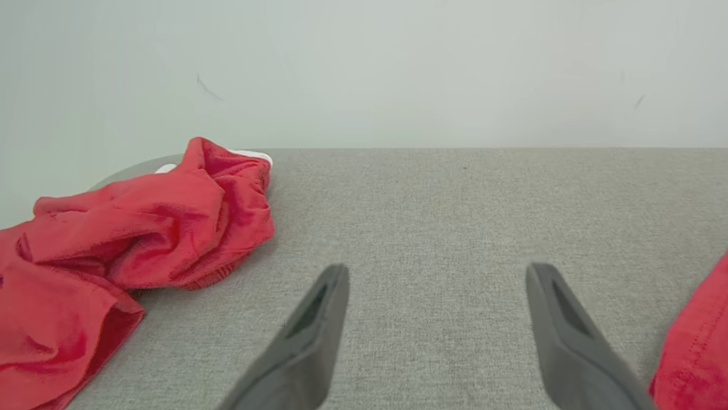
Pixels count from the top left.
Query: I want the one farther from the camera, point (711,247) or point (576,131).
Result: The farther one is point (576,131).
Query: I want the one farther from the camera, point (405,202) or point (649,323).
Result: The farther one is point (405,202).
Query: I want the one farther from the camera, point (601,13) or point (160,363).
Result: The farther one is point (601,13).
